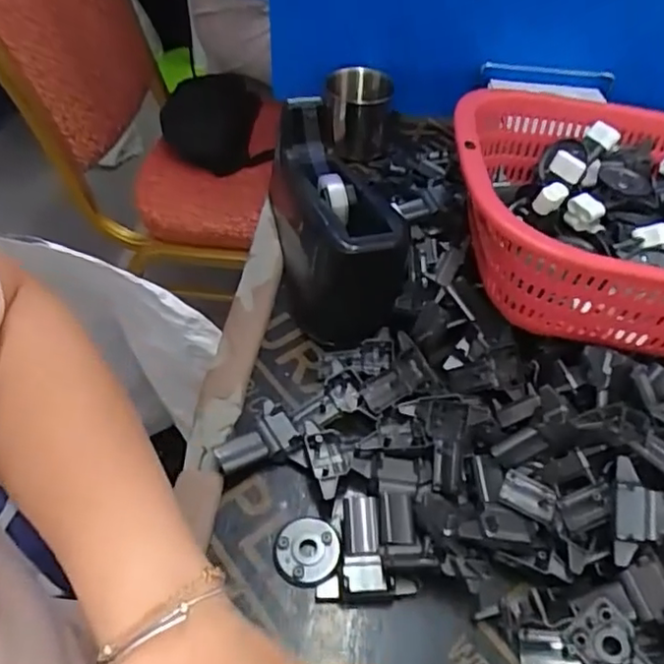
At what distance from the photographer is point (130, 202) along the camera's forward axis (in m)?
1.83

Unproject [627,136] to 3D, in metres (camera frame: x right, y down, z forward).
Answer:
(0.260, -0.172, 0.534)

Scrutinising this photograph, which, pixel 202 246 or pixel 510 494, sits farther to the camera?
pixel 202 246

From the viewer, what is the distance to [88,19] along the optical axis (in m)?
1.10

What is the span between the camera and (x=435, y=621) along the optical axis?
0.37m

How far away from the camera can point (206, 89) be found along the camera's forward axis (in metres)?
1.23

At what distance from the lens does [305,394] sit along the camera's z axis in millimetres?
467

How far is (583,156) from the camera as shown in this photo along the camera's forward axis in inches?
19.32

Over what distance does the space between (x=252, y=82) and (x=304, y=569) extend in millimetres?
1096

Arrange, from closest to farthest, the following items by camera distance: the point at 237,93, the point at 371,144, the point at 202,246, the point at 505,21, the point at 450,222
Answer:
the point at 450,222, the point at 505,21, the point at 371,144, the point at 202,246, the point at 237,93

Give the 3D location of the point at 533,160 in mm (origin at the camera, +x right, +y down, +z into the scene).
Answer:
(179, -152, 540)

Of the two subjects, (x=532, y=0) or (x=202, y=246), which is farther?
(x=202, y=246)

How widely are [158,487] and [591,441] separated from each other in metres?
0.25

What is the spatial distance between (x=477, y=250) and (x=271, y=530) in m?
0.23

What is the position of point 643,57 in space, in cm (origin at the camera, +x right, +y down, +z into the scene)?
(32.2, -28.3, 62.2)

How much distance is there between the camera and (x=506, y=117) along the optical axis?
517 mm

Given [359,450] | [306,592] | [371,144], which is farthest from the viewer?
[371,144]

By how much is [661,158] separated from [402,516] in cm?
38.5

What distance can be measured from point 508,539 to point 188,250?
79.7cm

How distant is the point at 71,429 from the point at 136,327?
320mm

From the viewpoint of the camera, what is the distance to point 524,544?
375mm

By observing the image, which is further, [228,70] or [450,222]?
[228,70]

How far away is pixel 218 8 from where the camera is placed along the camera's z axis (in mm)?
1193
